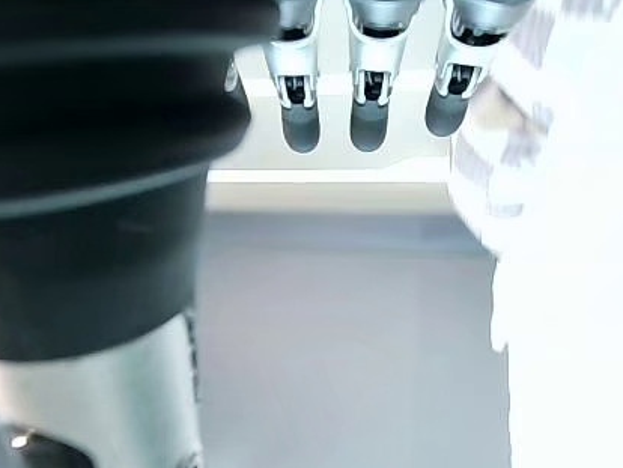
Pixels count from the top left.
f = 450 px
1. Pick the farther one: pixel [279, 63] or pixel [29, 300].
Pixel [279, 63]
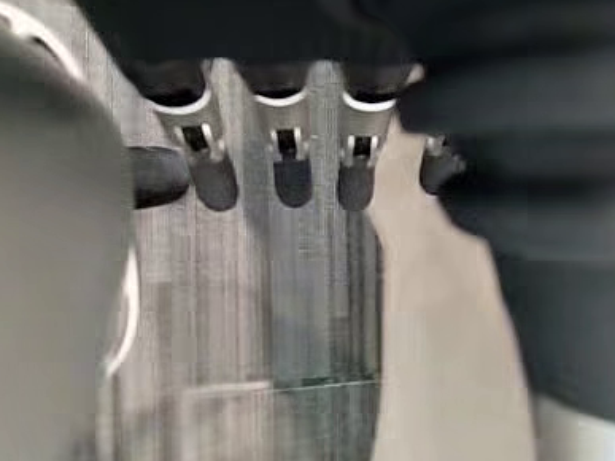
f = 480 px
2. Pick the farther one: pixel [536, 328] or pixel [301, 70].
Pixel [301, 70]
